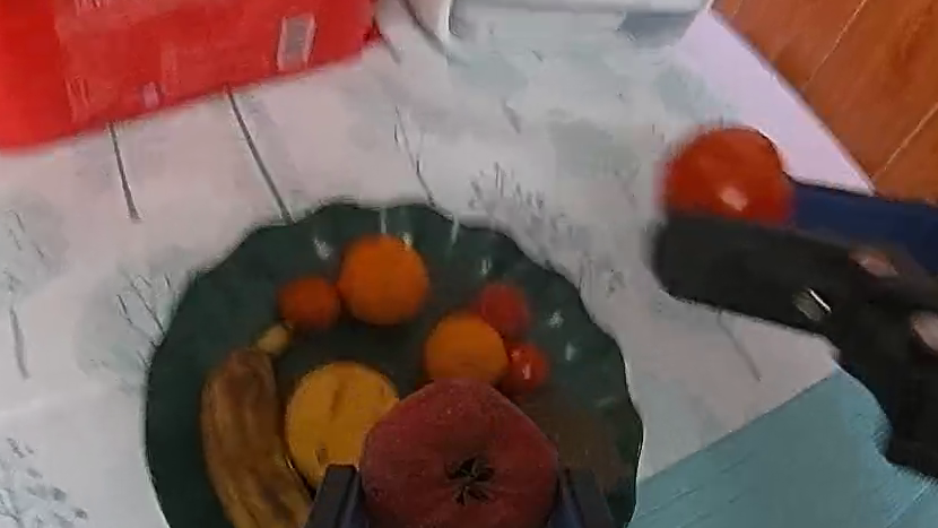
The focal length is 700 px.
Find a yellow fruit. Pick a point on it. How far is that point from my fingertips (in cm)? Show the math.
Where the fingertips would meet: at (446, 492), depth ≈ 13.1 cm
Yellow fruit: at (341, 409), depth ≈ 27.6 cm
Ahead = object depth − fingertip depth = 27.6 − 13.1 = 14.5 cm
Right of the fingertips ≈ -4.2 cm
Down from the fingertips ≈ 0.5 cm
Straight-line distance = √(ahead² + right² + down²) = √(14.5² + (-4.2)² + 0.5²) = 15.1 cm
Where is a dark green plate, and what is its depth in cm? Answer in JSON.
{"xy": [180, 362], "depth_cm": 30.8}
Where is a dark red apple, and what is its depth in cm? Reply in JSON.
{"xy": [458, 490], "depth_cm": 11.0}
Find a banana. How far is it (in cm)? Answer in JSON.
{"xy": [249, 450], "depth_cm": 27.7}
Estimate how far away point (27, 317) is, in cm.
32.1
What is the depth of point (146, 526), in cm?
28.5
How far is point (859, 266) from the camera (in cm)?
9.6
